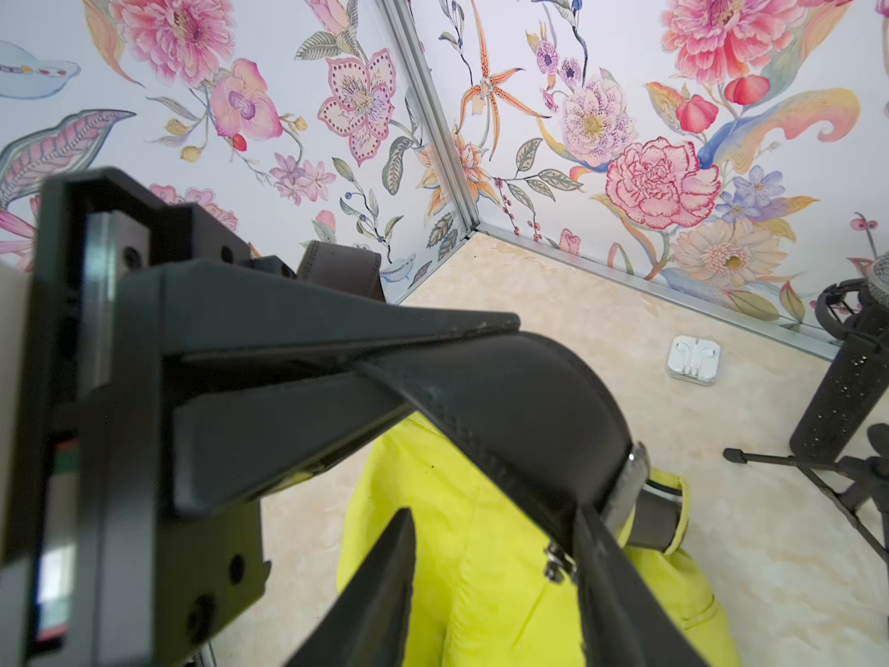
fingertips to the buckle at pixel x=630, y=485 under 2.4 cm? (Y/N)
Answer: N
